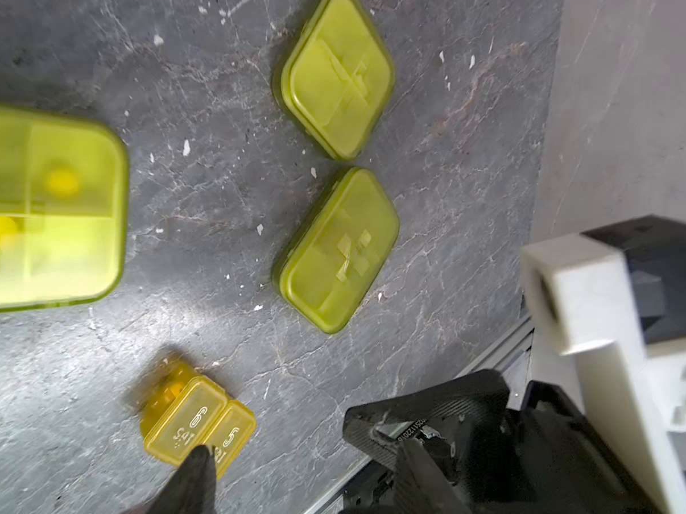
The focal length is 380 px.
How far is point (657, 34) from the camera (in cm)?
40.9
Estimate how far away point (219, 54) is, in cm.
18.8
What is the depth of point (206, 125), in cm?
19.2
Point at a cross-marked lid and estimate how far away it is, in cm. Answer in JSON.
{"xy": [338, 255], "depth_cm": 24.5}
